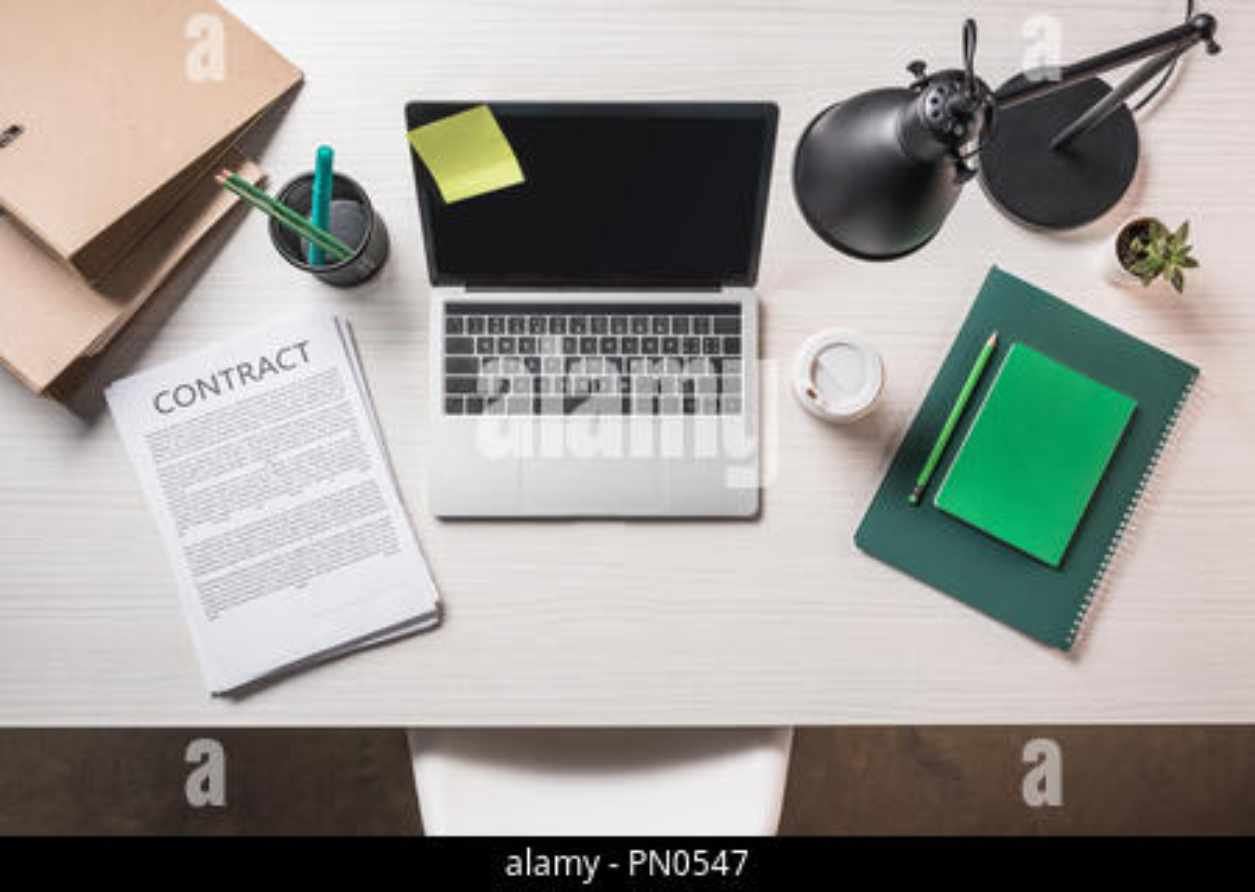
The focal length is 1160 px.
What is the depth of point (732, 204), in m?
1.009
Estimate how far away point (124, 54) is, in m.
1.055
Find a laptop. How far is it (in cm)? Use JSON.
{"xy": [601, 313], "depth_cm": 105.1}
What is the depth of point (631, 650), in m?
1.053
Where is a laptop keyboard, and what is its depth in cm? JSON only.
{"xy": [592, 360], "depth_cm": 105.3}
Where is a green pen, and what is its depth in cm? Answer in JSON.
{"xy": [955, 419], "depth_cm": 106.1}
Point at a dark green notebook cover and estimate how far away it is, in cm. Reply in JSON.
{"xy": [1108, 505], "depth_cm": 106.5}
